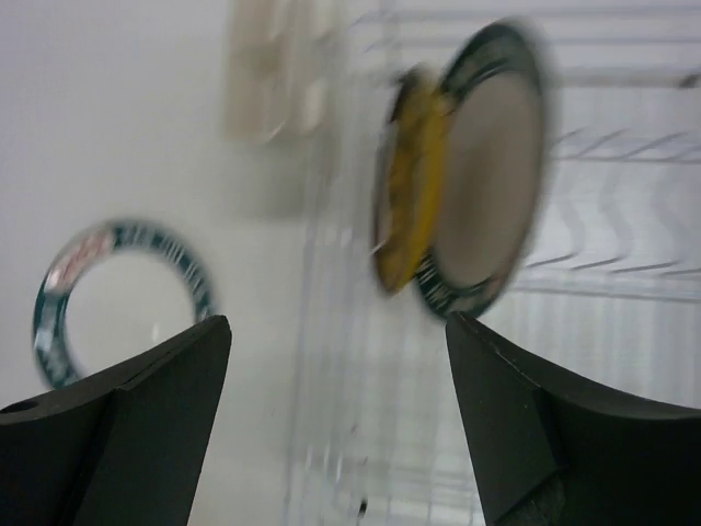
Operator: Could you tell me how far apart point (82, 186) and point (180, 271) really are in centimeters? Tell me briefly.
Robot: The 3D distance between point (82, 186) and point (180, 271) comes to 13.8 cm.
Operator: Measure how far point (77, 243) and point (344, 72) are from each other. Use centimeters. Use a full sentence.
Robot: The actual distance between point (77, 243) and point (344, 72) is close to 30.0 cm.
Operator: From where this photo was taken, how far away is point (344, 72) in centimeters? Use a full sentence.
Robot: Seen from the camera, point (344, 72) lies at a depth of 38.3 cm.
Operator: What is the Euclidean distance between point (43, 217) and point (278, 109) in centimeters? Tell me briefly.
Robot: As the crow flies, point (43, 217) to point (278, 109) is 32.6 cm.
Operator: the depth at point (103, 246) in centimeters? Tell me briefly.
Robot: The distance from the camera to point (103, 246) is 40.6 cm.
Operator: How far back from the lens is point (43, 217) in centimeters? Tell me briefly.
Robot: The camera sees point (43, 217) at a depth of 42.3 cm.
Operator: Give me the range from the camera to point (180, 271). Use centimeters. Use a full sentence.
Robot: The distance from the camera to point (180, 271) comes out to 39.1 cm.
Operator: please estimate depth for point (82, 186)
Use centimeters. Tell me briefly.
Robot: In camera coordinates, point (82, 186) has a depth of 41.8 cm.
